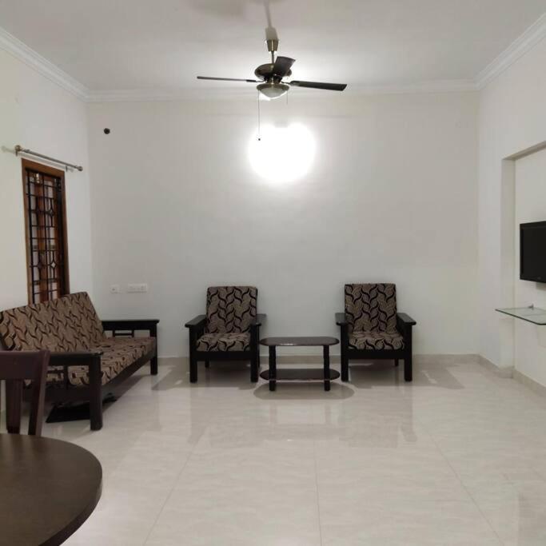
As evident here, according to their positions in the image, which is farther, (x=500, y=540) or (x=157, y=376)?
(x=157, y=376)

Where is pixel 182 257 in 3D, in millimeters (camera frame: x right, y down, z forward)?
(-991, -167, 5750)

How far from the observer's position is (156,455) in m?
3.34

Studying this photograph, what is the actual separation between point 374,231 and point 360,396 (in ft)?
6.15

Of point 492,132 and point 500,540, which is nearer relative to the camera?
point 500,540

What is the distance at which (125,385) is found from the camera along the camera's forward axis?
5020 millimetres

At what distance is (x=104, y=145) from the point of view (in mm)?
5723

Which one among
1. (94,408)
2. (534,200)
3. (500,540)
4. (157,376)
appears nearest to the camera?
(500,540)

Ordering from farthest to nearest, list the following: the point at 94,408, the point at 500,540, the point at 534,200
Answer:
the point at 534,200, the point at 94,408, the point at 500,540

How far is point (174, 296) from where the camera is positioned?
5.77 meters

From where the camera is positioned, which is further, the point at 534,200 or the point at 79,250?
the point at 79,250

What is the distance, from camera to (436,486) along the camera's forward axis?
2.85 metres

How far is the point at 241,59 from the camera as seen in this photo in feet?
15.4

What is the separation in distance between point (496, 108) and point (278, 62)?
2.47 meters

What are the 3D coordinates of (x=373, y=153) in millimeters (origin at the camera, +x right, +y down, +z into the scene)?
(1077, -1282, 5605)

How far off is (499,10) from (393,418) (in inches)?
121

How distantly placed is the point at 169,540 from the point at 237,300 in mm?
3324

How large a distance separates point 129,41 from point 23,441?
3553 mm

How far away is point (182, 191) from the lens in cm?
571

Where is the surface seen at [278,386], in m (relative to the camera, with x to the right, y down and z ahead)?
(0.05, 1.07, 4.96)

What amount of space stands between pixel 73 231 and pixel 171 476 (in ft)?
10.3

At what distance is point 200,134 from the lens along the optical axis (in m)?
5.67

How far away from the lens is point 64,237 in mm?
5121
